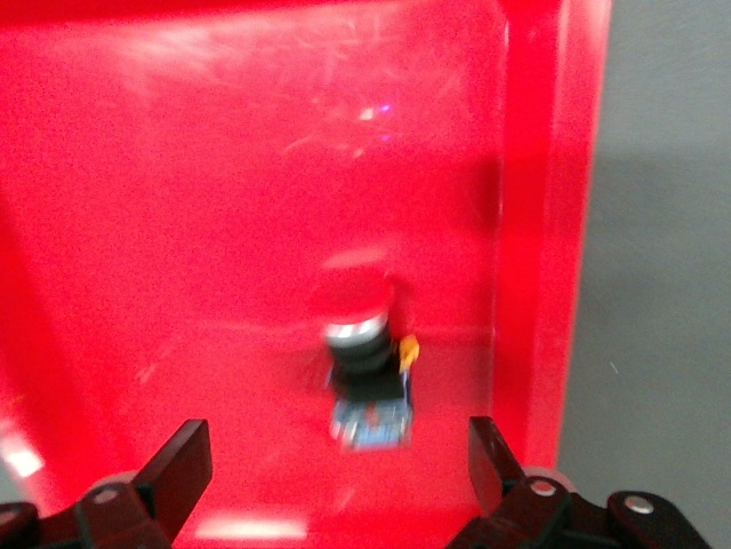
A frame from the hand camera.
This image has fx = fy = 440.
Prompt: Based on the wrist camera, what up or down move of the end effector aligns it with the red button near <360, 344>?
Response: 1.3 inches up

Prompt: Forward gap along the gripper's axis between gripper tips and the red button near <360, 344>?
Response: 0.8 inches

Prompt: How far do the fingertips need to slide left or right to match up with the red button near <360, 344>?
Response: 0.3 inches to the right

